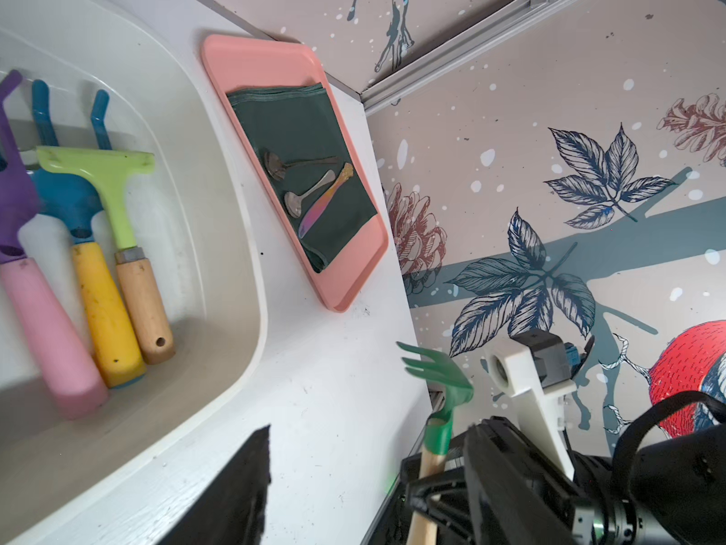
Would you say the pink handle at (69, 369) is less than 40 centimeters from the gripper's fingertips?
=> yes
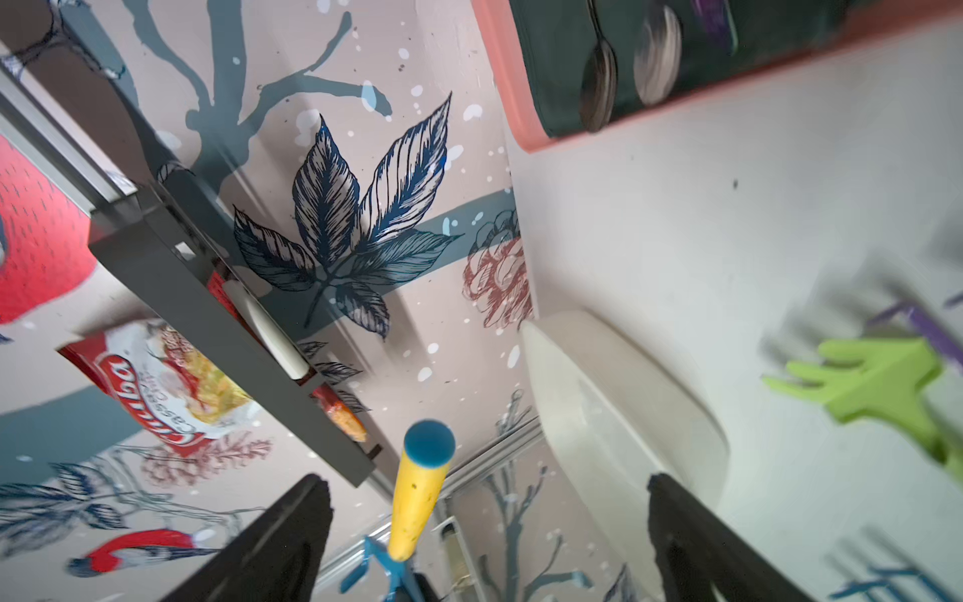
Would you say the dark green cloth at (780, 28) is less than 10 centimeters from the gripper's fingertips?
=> no
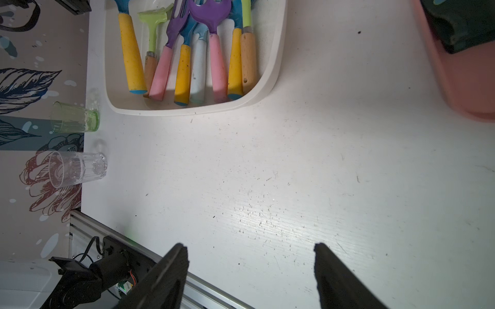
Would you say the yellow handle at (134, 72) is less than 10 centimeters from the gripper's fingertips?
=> no
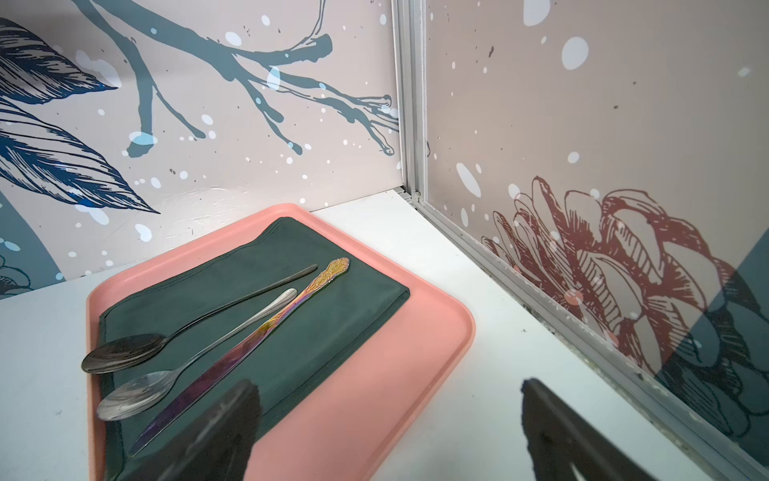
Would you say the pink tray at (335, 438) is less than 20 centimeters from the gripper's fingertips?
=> yes
